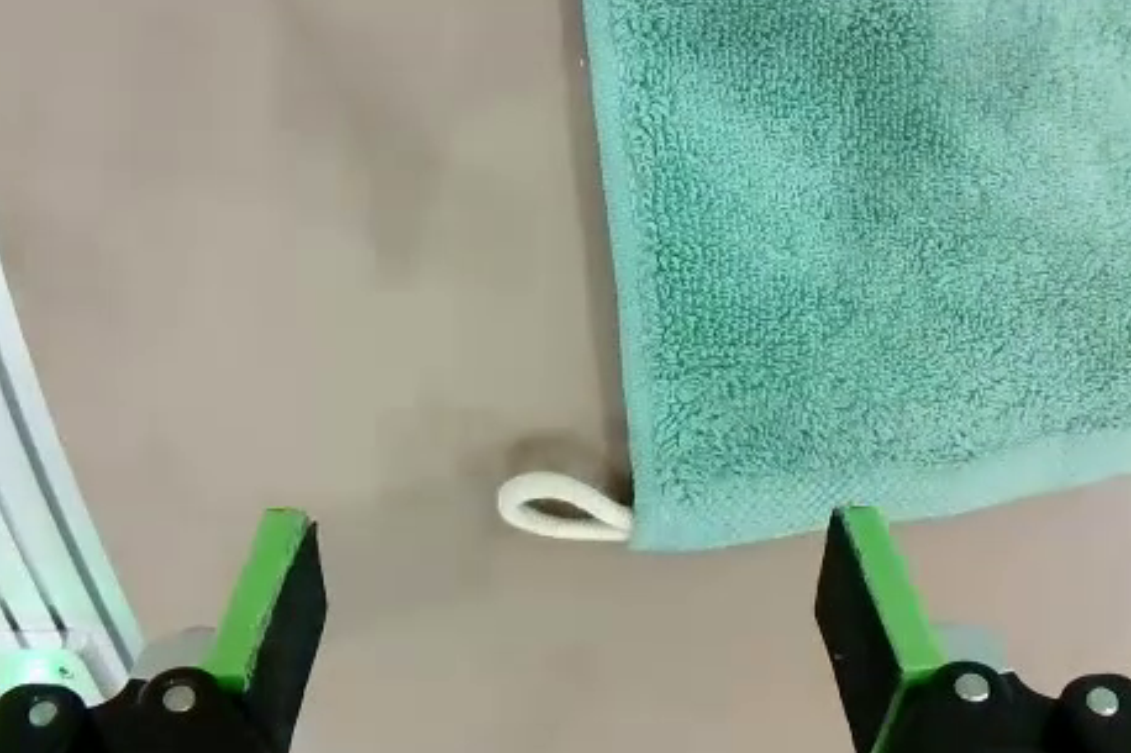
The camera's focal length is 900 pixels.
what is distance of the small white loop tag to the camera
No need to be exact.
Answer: 203 mm.
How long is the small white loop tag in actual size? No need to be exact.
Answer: 32 mm.
